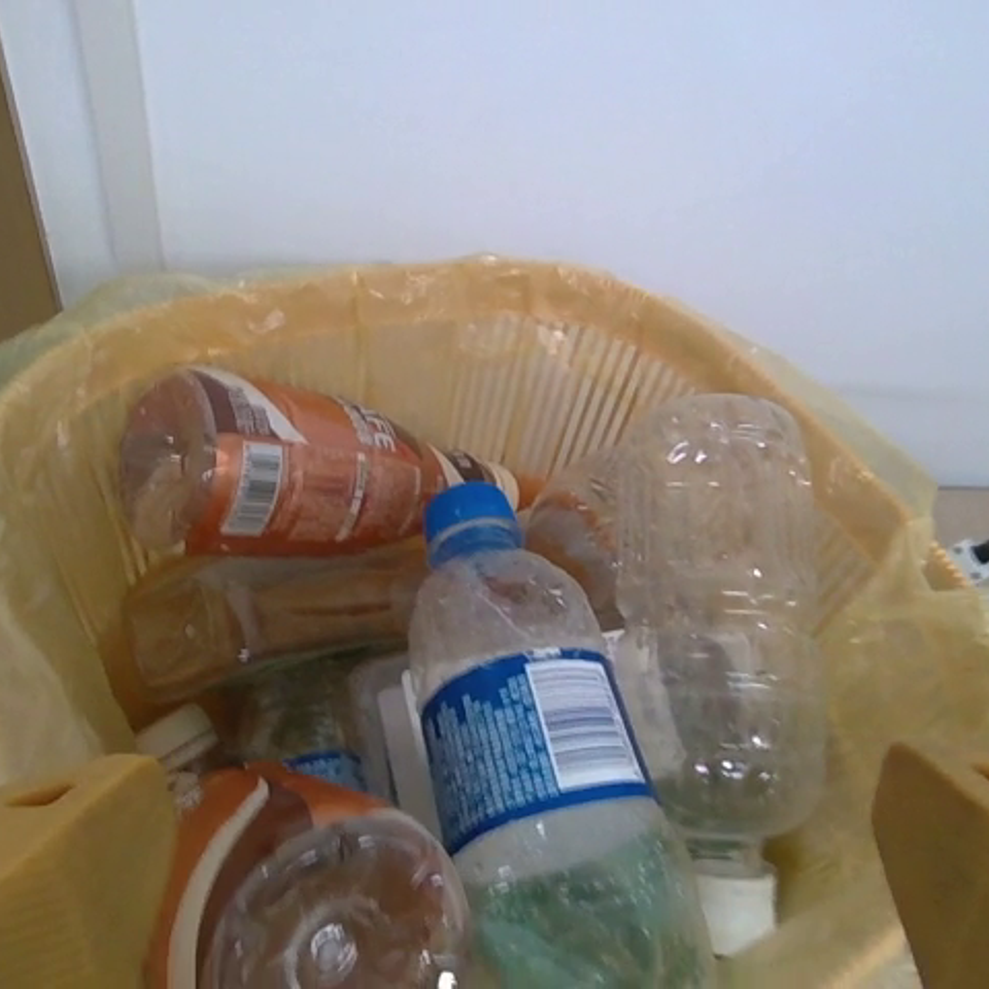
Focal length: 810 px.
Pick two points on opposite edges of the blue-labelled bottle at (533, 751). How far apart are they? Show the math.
Real size ≈ 5.2 cm
Opposite edges: (434, 784), (628, 721)
Size in the image = √((628 − 434)² + (784 − 721)²) = 204 px
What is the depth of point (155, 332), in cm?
24.7
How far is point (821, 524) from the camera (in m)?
0.27
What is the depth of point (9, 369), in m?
0.21
